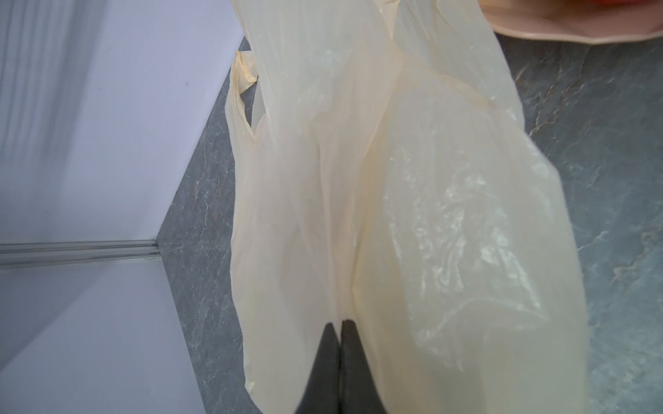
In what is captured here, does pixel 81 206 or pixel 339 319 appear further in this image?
pixel 81 206

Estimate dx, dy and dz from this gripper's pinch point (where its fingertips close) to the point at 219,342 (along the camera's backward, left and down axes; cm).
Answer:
(-29.3, 19.1, 16.4)

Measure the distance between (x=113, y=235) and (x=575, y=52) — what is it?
791mm

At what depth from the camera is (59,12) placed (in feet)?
1.009

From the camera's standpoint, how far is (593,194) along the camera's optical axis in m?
0.153

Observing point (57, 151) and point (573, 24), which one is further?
point (57, 151)

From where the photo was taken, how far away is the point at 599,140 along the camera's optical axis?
0.502 feet

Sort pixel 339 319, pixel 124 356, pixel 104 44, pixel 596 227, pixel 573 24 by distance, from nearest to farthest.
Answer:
pixel 339 319
pixel 573 24
pixel 596 227
pixel 104 44
pixel 124 356

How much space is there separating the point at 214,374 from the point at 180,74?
48.9 cm

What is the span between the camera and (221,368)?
379mm

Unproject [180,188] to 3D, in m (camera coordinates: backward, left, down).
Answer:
(-0.509, 0.337, -0.034)

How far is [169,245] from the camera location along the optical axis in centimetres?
52.4

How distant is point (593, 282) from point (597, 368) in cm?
5.0

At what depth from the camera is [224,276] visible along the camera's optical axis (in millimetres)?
391

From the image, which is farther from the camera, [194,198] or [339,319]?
[194,198]

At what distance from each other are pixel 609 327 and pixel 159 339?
665 millimetres

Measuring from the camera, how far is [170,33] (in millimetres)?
375

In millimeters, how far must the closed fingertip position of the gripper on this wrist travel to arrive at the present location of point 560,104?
212

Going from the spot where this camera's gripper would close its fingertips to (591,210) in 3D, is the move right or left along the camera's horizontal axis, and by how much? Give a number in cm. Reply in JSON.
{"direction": "right", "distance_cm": 16.9}

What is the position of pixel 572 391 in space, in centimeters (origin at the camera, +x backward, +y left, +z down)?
(-14.6, -15.0, 11.0)

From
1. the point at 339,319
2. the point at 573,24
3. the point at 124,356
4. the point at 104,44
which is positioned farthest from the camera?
the point at 124,356

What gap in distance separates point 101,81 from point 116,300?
40.1cm

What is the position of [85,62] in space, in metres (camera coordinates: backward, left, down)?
(-0.347, 0.372, -0.197)

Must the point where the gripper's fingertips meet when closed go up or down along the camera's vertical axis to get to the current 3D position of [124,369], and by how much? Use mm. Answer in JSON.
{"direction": "down", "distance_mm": 231}

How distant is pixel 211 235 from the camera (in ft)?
1.391

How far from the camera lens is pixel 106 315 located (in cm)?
46.4

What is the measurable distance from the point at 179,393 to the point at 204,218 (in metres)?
0.315
